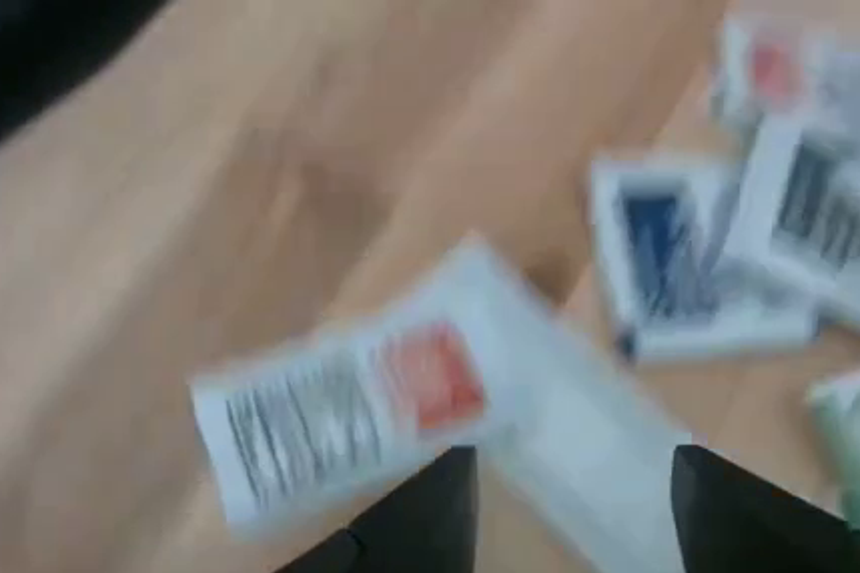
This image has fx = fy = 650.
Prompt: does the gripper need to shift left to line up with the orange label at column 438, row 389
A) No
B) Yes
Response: B

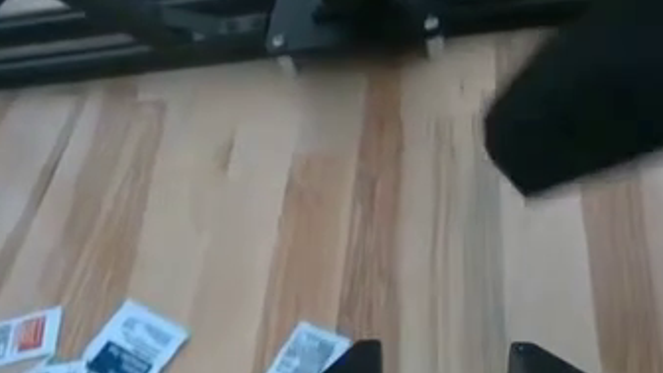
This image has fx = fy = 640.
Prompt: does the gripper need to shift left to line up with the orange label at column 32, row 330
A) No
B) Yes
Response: B

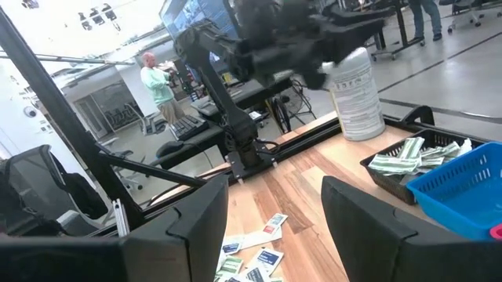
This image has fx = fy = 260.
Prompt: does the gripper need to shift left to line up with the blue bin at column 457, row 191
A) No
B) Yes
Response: A

